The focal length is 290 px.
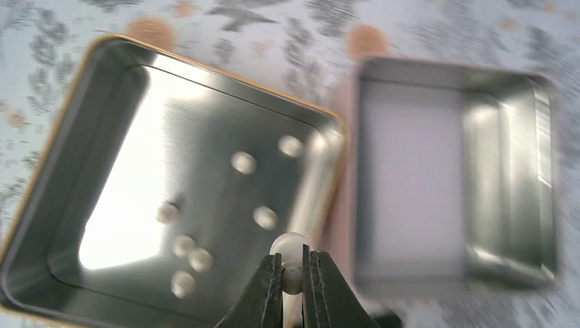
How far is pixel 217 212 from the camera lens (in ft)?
0.79

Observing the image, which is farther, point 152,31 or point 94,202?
point 152,31

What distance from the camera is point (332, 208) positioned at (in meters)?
0.24

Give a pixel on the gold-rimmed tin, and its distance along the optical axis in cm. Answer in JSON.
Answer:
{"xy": [83, 102], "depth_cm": 19.3}

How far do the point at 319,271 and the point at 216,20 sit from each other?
0.25 metres

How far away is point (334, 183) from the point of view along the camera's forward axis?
8.60 inches

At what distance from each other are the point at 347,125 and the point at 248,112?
0.09 meters

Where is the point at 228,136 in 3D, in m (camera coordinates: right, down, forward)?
(-0.053, -0.025, 0.247)

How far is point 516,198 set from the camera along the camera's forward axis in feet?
0.90

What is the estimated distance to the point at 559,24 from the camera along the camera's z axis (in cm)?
31.9

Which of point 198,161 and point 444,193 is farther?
point 444,193

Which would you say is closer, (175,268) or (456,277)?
(175,268)

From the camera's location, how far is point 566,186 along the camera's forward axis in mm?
306

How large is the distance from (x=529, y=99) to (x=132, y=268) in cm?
37.0

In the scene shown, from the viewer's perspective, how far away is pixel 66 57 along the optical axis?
235 millimetres

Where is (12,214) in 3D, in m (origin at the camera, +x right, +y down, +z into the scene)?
(-0.212, 0.037, 0.221)

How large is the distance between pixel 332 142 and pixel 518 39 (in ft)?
0.81

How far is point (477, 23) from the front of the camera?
0.30 m
